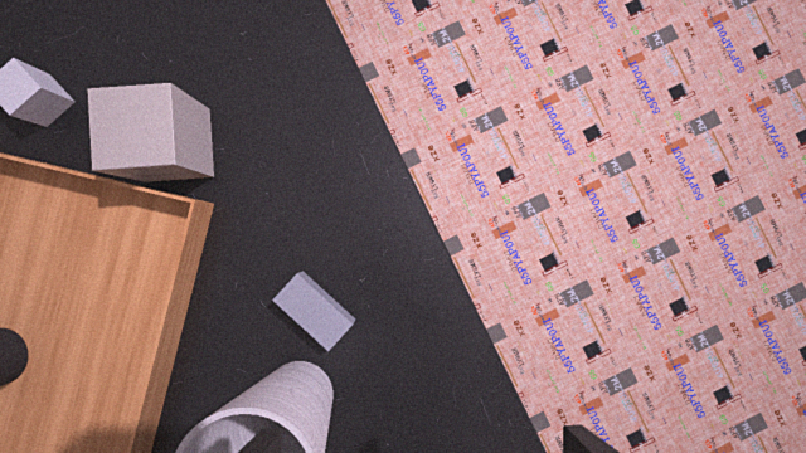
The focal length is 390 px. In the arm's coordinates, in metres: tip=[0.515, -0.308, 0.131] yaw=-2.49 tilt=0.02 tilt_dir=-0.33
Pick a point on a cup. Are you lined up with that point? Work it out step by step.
Cup: at (277, 400)
Spot straight below the gripper: (410, 335)
Error right in the image ≈ -0.071 m
Error up in the image ≈ -0.011 m
Image right, in the arm's axes = (cos(yaw), sin(yaw)) = (cos(-2.49), sin(-2.49)) = (-0.795, -0.606)
Image up, in the arm's axes = (-sin(yaw), cos(yaw)) = (0.606, -0.795)
Move = error right × image right + error up × image up = -0.071 × (-0.795, -0.606) + (-0.011) × (0.606, -0.795) = (0.050, 0.052) m
Goal = tip + move = (0.515, -0.308) + (0.050, 0.052) = (0.565, -0.256) m
Length of the move = √(0.050² + 0.052²) = 0.072 m
Lined up (within 0.02 m)? 0.072 ≥ 0.02, so no
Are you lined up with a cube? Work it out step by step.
Cube: at (149, 134)
Spot straight below the gripper: (410, 335)
Error right in the image ≈ -0.163 m
Error up in the image ≈ 0.137 m
Image right, in the arm's axes = (cos(yaw), sin(yaw)) = (cos(-2.49), sin(-2.49)) = (-0.795, -0.606)
Image up, in the arm's axes = (-sin(yaw), cos(yaw)) = (0.606, -0.795)
Move = error right × image right + error up × image up = -0.163 × (-0.795, -0.606) + 0.137 × (0.606, -0.795) = (0.213, -0.010) m
Goal = tip + move = (0.515, -0.308) + (0.213, -0.010) = (0.728, -0.318) m
Length of the move = √(0.213² + (-0.010)²) = 0.213 m
Lined up (within 0.02 m)? 0.213 ≥ 0.02, so no
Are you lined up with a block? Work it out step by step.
Block: at (314, 310)
Spot straight below the gripper: (410, 335)
Error right in the image ≈ -0.068 m
Error up in the image ≈ 0.022 m
Image right, in the arm's axes = (cos(yaw), sin(yaw)) = (cos(-2.49), sin(-2.49)) = (-0.795, -0.606)
Image up, in the arm's axes = (-sin(yaw), cos(yaw)) = (0.606, -0.795)
Move = error right × image right + error up × image up = -0.068 × (-0.795, -0.606) + 0.022 × (0.606, -0.795) = (0.067, 0.024) m
Goal = tip + move = (0.515, -0.308) + (0.067, 0.024) = (0.582, -0.284) m
Length of the move = √(0.067² + 0.024²) = 0.071 m
Lined up (within 0.02 m)? 0.071 ≥ 0.02, so no
